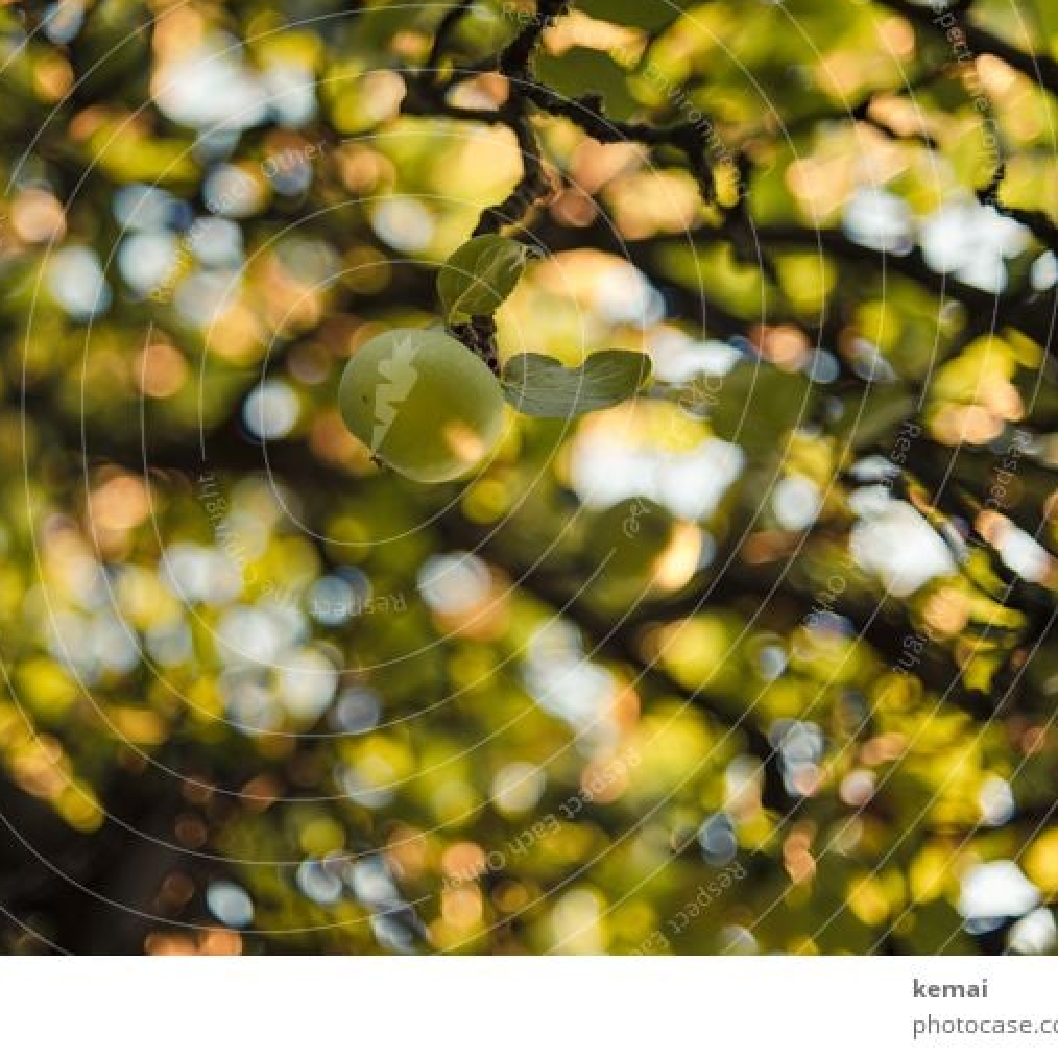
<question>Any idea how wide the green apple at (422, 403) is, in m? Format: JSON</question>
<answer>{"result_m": 0.052}</answer>
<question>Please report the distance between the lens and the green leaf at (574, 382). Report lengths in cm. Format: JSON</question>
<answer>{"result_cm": 69.4}</answer>
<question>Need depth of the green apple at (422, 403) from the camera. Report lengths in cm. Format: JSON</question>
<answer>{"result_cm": 63.4}</answer>
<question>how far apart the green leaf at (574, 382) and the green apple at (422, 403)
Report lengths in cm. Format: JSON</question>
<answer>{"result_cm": 8.0}</answer>
